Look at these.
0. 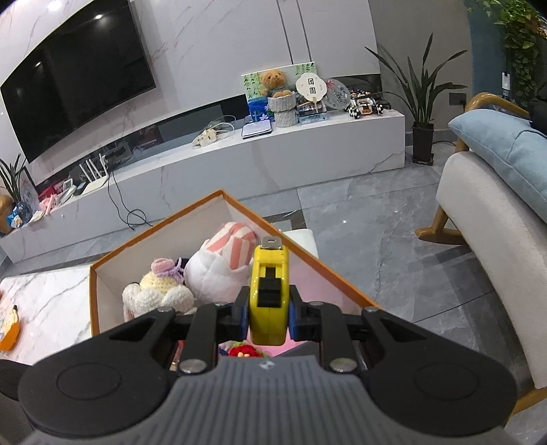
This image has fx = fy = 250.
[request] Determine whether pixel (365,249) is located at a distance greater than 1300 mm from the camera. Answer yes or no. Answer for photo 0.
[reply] no
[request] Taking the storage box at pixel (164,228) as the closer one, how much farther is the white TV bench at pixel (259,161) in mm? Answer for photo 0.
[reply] 901 mm
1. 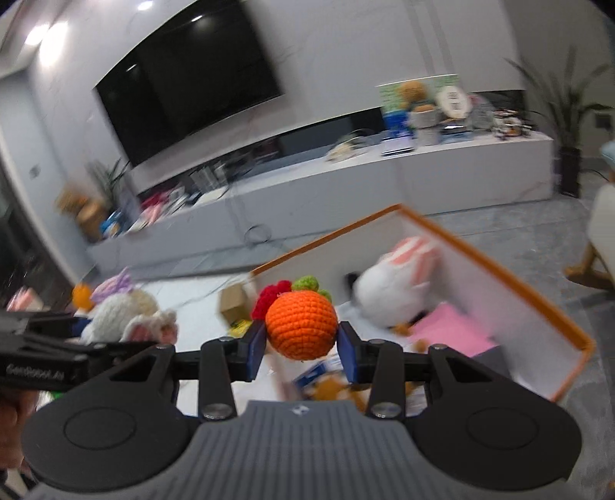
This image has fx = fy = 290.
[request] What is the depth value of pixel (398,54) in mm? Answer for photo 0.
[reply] 1061 mm
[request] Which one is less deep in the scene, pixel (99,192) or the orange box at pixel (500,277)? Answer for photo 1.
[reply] the orange box at pixel (500,277)
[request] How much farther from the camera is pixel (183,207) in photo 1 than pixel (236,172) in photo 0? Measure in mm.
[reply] 419 mm
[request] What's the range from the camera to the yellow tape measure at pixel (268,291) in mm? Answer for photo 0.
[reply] 115 mm
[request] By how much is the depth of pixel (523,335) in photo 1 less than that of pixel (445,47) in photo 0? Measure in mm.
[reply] 778 mm
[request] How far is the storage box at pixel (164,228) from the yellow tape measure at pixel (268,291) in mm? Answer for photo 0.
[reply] 253 mm
